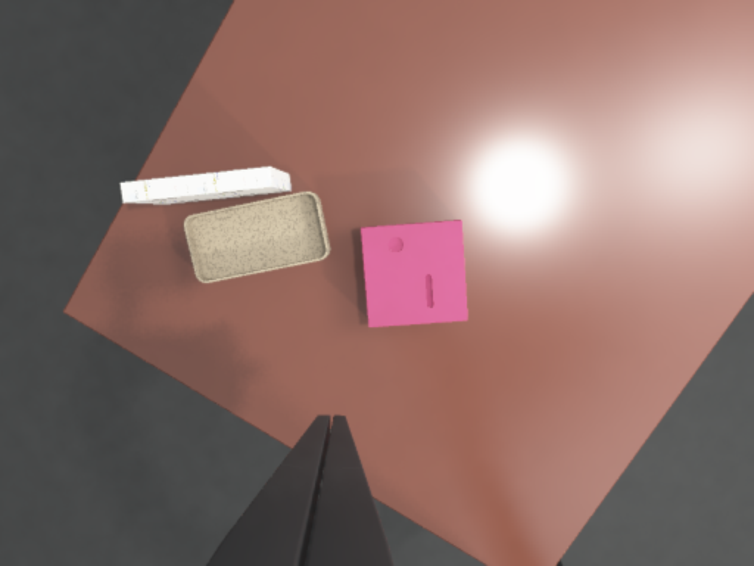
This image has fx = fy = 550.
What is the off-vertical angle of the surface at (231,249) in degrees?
90
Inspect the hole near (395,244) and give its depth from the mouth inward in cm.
0.3
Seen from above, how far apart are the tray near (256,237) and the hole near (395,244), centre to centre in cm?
13.1
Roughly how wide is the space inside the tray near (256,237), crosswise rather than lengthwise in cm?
6.1
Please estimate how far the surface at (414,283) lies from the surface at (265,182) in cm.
15.9
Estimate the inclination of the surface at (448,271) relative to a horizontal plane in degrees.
0
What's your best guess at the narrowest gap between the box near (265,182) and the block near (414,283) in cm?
7.6
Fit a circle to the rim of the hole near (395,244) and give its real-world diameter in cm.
1.4
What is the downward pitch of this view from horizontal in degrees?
83
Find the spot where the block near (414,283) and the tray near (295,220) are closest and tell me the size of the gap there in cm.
3.3
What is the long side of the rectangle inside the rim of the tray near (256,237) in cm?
12.4
